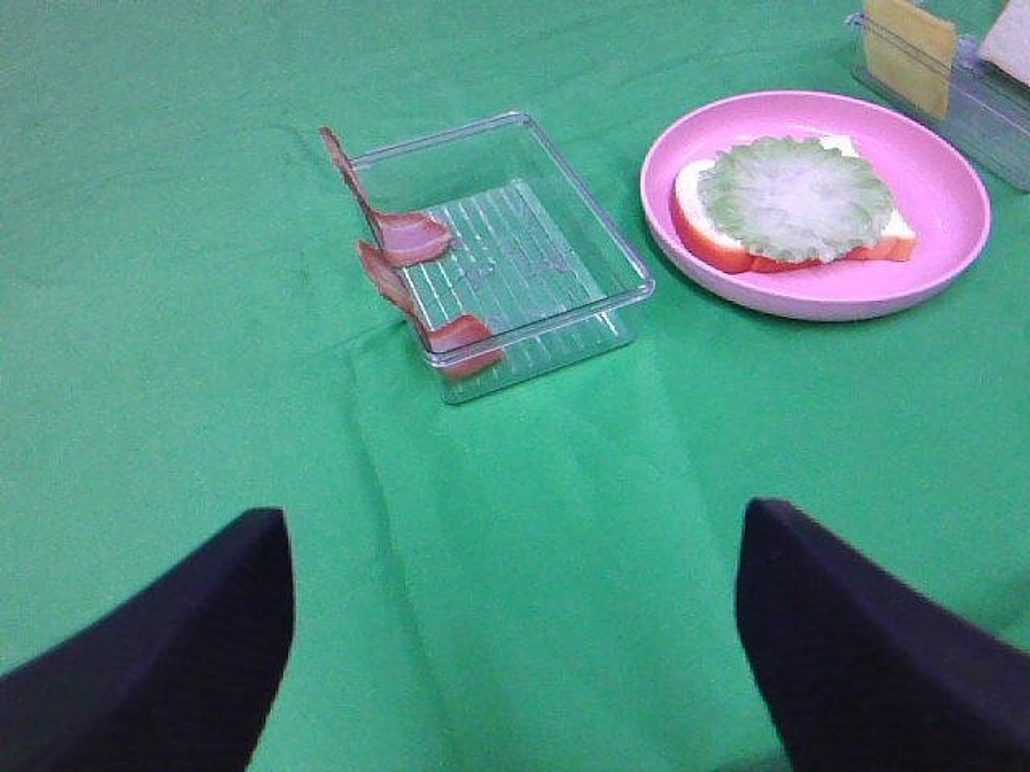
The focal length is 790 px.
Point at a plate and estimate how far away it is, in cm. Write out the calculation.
Location: (942, 200)
Opposite edges: (644, 206), (988, 206)
Apparent size = 988 - 644 = 344 px
Physical size ≈ 20.6 cm
Depth = focal length × physical size / apparent size = 790 × 20.6 / 344 = 47.3 cm
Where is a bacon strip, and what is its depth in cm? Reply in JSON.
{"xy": [409, 237], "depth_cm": 53.5}
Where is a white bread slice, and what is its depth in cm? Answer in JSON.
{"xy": [716, 248], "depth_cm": 49.1}
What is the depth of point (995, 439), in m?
0.414
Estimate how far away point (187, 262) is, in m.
0.536
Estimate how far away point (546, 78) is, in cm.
66.4
